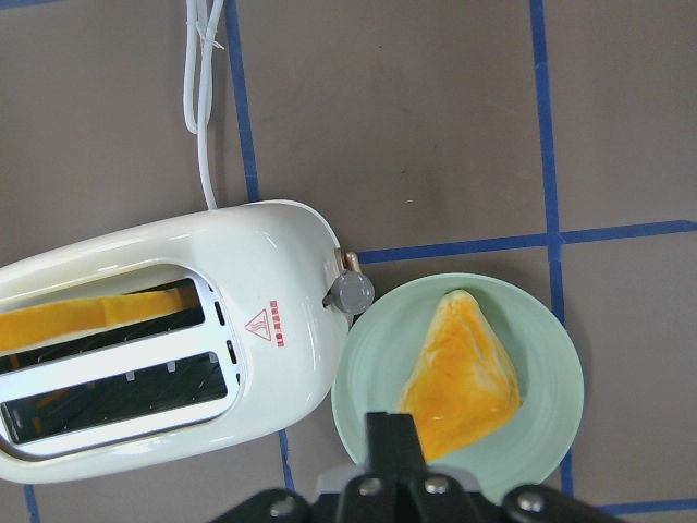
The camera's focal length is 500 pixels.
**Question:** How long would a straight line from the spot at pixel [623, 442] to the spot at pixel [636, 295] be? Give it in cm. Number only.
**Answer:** 12.8

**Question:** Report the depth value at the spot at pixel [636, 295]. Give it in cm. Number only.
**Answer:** 41.1

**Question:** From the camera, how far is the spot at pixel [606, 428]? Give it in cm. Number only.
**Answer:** 42.7

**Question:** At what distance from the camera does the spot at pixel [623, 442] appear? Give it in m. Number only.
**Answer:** 0.428

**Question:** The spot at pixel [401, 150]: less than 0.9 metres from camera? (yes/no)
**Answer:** Yes

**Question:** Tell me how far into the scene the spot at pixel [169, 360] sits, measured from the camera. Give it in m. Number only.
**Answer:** 0.273

